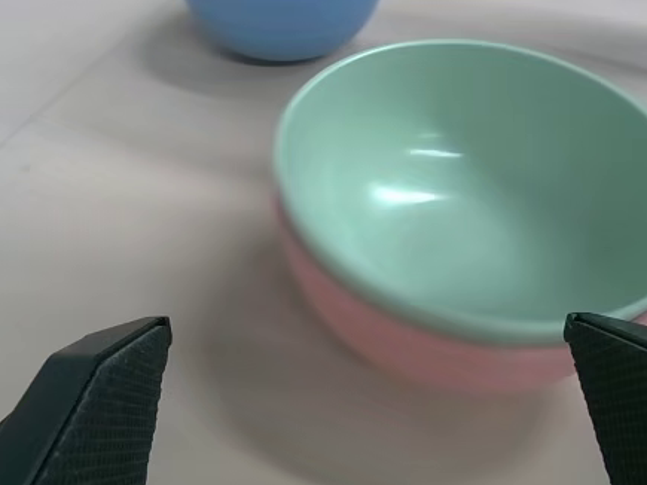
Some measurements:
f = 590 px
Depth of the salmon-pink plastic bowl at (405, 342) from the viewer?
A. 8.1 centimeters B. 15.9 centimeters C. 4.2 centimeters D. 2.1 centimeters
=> B.
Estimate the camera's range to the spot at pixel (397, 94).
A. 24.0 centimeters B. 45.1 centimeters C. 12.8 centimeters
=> A.
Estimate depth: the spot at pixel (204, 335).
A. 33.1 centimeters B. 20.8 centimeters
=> B.
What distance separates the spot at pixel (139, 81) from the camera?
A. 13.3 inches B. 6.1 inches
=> A.
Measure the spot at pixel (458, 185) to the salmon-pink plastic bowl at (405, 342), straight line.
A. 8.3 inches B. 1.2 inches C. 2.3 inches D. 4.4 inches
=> D.
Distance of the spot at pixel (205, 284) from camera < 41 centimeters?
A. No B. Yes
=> B.
